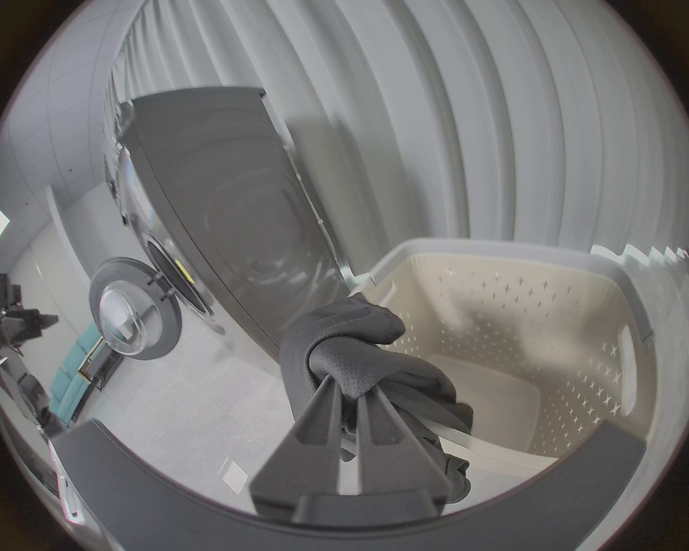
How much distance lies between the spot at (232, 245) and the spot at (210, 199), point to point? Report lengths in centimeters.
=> About 10.1 cm
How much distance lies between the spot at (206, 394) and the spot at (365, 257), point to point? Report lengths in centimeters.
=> About 98.0 cm
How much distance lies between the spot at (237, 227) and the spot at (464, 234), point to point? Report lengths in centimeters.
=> About 72.5 cm
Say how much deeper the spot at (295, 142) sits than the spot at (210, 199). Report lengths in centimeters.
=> About 28.1 cm
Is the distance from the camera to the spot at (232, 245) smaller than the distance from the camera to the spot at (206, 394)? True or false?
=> True
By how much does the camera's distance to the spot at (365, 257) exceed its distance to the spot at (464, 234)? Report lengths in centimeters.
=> About 23.9 cm
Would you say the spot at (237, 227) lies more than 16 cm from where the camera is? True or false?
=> True
